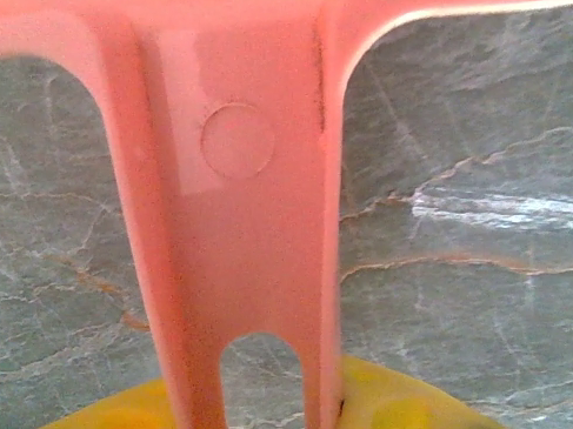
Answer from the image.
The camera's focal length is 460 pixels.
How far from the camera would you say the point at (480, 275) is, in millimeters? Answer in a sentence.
The depth of the point at (480, 275) is 100 mm.
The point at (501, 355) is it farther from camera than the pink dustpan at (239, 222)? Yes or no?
Yes.
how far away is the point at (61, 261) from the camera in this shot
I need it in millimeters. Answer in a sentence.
From the lens, the point at (61, 261) is about 101 mm away.
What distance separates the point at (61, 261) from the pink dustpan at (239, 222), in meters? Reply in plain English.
Straight-line distance, the point at (61, 261) to the pink dustpan at (239, 222): 0.053 m.
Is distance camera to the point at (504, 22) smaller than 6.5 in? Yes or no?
Yes.
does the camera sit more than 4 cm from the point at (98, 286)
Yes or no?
Yes.
